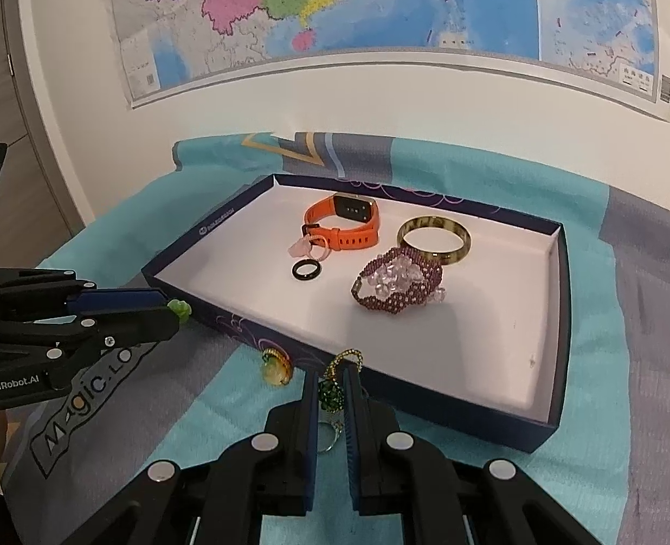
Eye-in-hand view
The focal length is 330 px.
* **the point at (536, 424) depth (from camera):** 11.3 centimetres
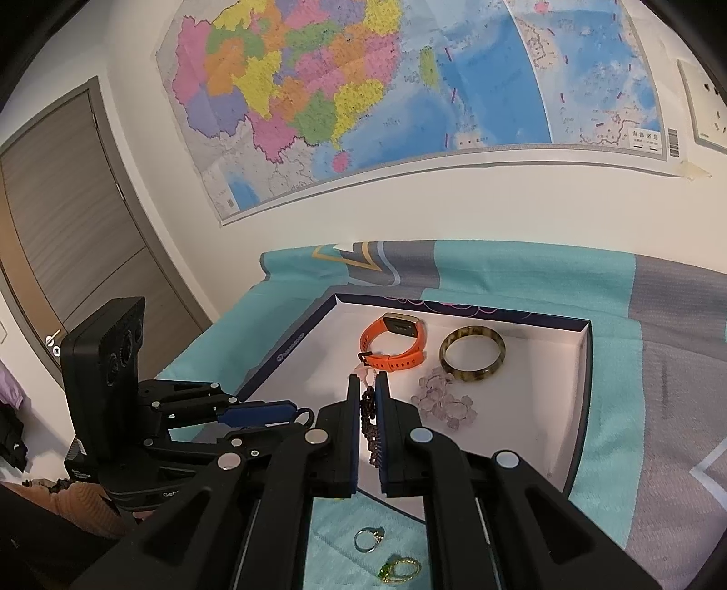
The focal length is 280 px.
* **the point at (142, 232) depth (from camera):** 101.3 centimetres
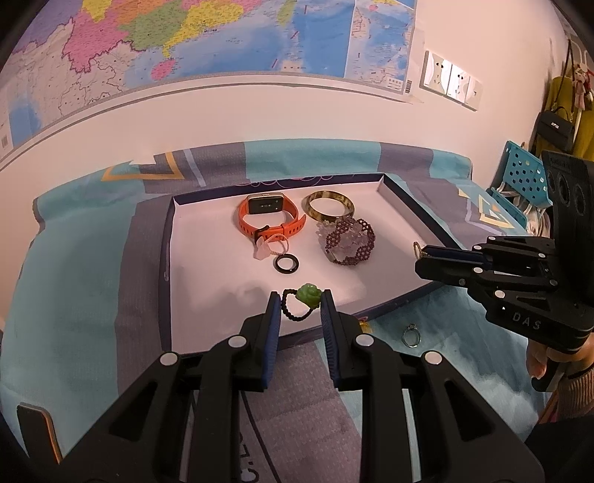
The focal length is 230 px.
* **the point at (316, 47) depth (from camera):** 25.1 centimetres
